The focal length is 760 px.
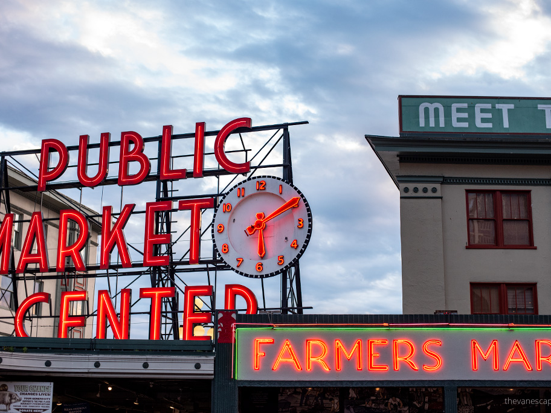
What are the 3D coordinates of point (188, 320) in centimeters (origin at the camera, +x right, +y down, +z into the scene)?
(-340, 444, 2966)

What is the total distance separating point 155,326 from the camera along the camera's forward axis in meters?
29.4

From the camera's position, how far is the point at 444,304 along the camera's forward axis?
25.1 metres

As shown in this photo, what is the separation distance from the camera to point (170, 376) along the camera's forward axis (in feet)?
72.4

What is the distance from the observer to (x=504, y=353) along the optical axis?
71.5 feet

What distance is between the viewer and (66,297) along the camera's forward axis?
31.6m

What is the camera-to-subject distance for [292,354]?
72.0 ft

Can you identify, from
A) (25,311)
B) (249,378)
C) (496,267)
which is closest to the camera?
(249,378)

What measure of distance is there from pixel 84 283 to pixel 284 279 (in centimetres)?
2930

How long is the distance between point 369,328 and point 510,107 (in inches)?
416

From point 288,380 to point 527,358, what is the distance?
22.5ft

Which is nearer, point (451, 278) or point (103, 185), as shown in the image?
point (451, 278)

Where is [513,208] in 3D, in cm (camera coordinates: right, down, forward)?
(825, 7, 2643)

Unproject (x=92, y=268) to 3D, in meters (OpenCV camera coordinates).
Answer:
(-7.96, 2.72, 33.13)

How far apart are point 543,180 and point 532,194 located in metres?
0.62

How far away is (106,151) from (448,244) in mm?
16318

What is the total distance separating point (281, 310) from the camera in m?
27.2

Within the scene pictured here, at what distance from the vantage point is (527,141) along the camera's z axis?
26.2 m

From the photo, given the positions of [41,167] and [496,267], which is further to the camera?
[41,167]

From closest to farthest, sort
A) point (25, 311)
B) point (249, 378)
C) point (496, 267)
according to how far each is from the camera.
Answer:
1. point (249, 378)
2. point (496, 267)
3. point (25, 311)

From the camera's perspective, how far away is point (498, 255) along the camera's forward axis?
25.9 m

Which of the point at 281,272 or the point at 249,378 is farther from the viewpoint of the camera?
the point at 281,272

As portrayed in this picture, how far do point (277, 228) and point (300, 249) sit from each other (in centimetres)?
138
